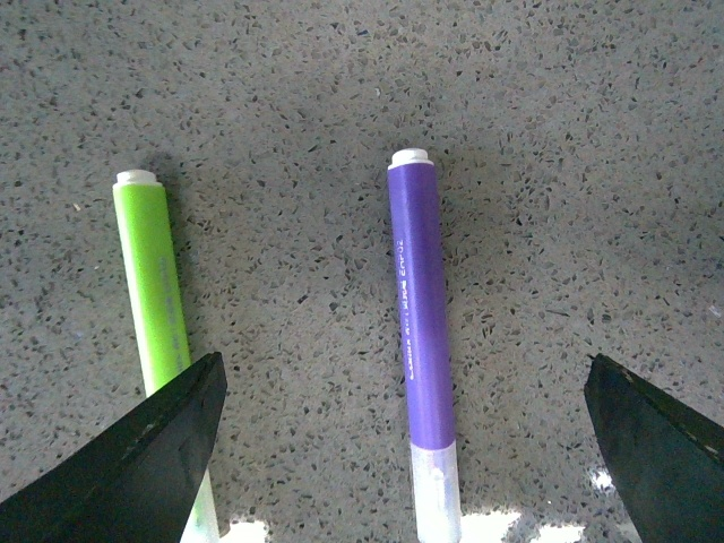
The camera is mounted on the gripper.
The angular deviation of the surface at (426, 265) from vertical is 79°.
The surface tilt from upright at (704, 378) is 90°.
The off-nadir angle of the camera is 1°.
